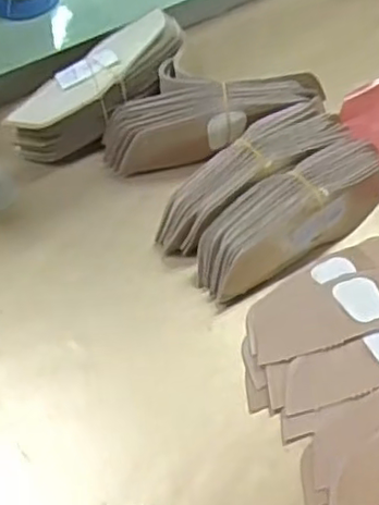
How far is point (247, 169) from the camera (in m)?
0.527
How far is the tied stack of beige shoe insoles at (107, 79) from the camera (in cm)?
60.3
